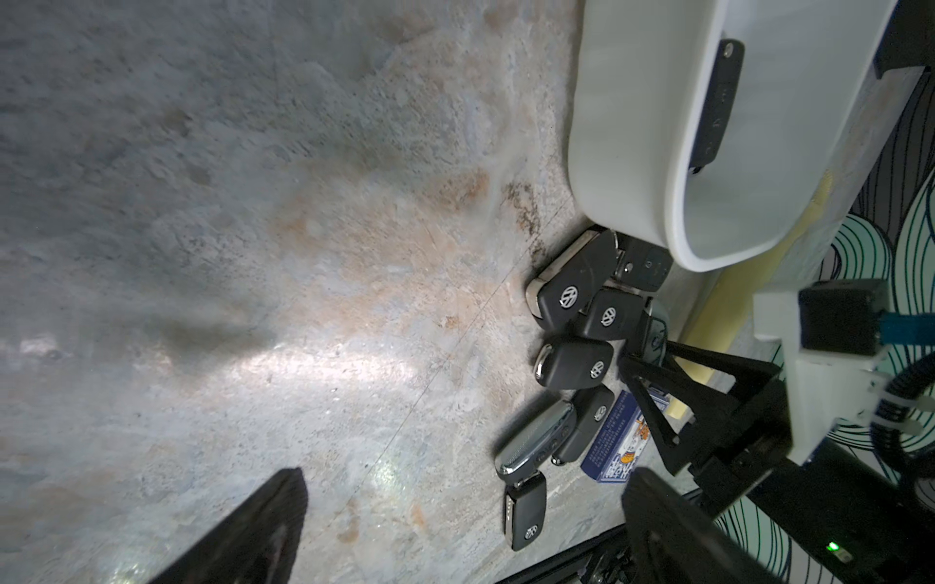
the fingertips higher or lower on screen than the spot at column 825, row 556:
Higher
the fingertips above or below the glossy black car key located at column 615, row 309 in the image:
Below
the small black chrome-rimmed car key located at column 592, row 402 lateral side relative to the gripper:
Right
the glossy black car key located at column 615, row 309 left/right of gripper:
Right
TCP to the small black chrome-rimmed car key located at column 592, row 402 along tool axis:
12.0 centimetres
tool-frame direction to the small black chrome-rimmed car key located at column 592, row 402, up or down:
Down
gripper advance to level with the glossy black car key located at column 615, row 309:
12.3 centimetres
